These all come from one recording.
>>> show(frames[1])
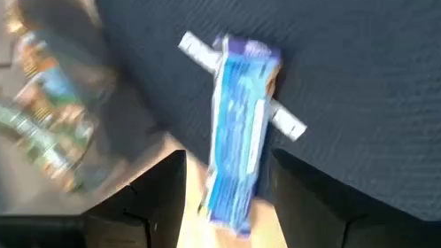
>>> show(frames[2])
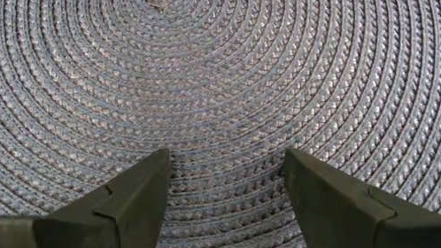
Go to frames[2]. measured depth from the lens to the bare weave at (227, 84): 11.8cm
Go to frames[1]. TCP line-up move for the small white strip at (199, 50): 1.3cm to the left, 3.0cm up
